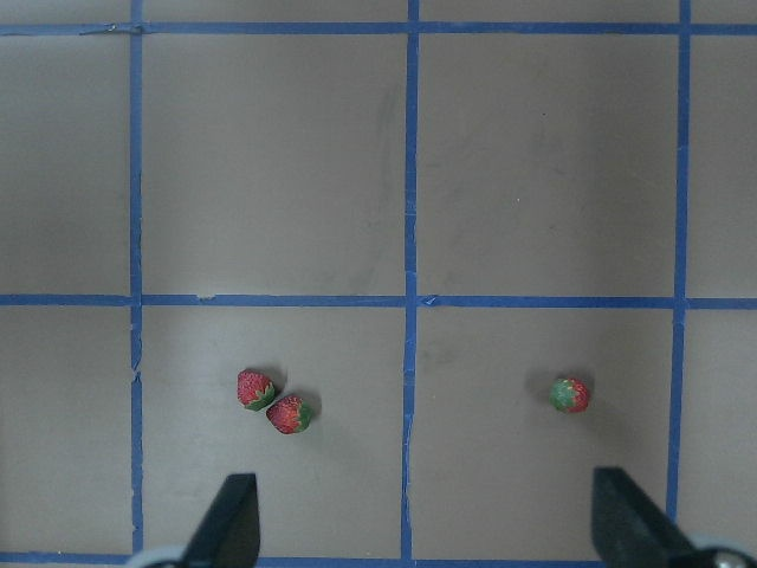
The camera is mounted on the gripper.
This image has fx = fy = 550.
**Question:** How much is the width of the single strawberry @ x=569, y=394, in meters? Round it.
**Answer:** Roughly 0.03 m

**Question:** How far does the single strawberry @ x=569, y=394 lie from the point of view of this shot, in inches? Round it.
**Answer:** Roughly 18 in

